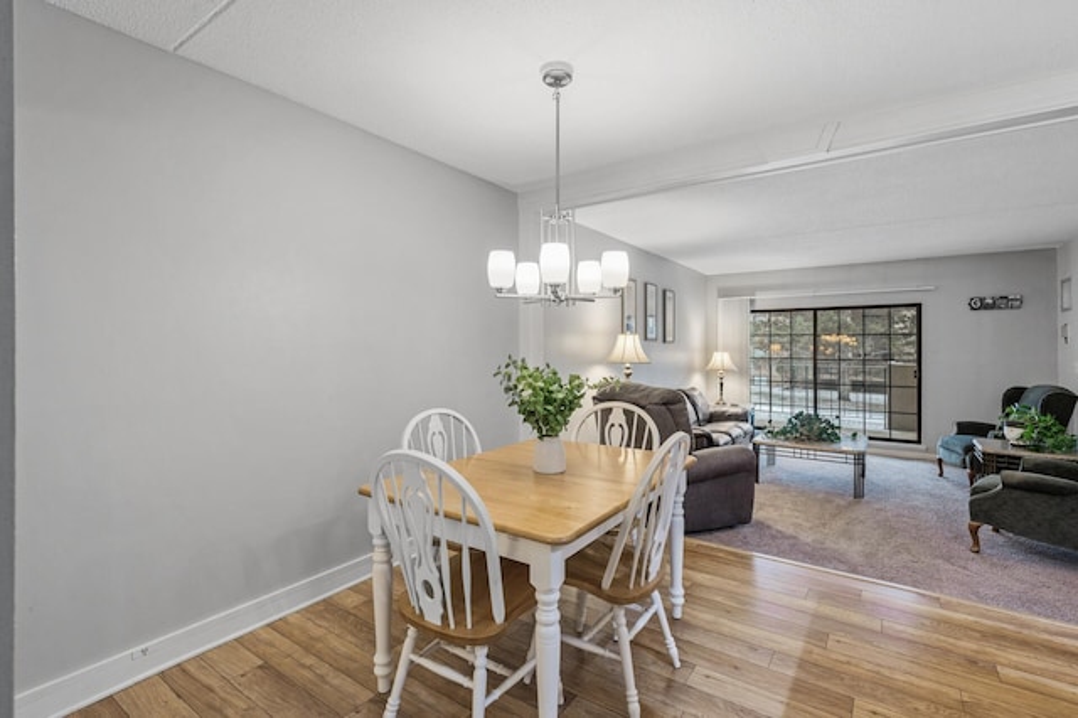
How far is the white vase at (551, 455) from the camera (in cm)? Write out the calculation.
Opposite edges: (549, 436), (549, 474)
True span ~ 16.0 cm
Span in the image = 474 - 436 = 38 px
Focal length ~ 520 px
Distance = focal length * true span / span in the image = 520 * 16.0 / 38 = 218.9 cm
